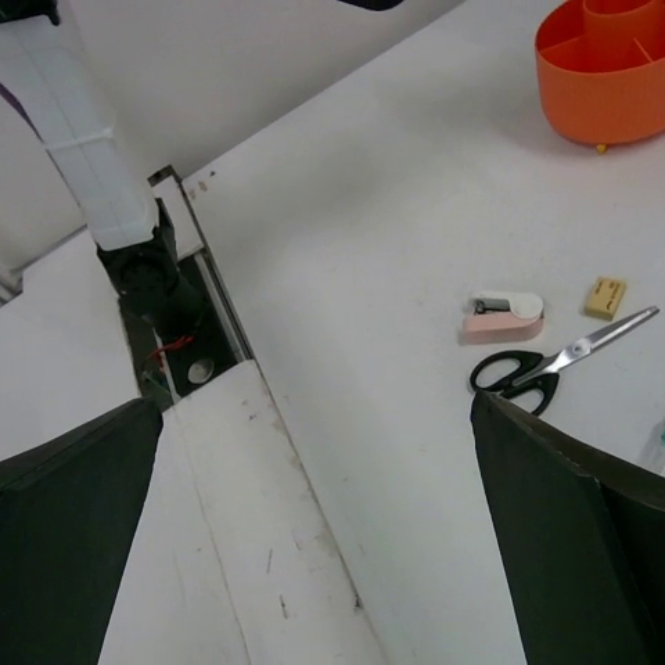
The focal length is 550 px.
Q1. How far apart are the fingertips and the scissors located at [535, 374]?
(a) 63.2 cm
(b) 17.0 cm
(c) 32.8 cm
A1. (c) 32.8 cm

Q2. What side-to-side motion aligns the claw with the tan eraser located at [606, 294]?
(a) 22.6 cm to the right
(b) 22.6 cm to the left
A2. (a) 22.6 cm to the right

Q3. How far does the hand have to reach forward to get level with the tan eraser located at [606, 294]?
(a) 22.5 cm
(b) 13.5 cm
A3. (a) 22.5 cm

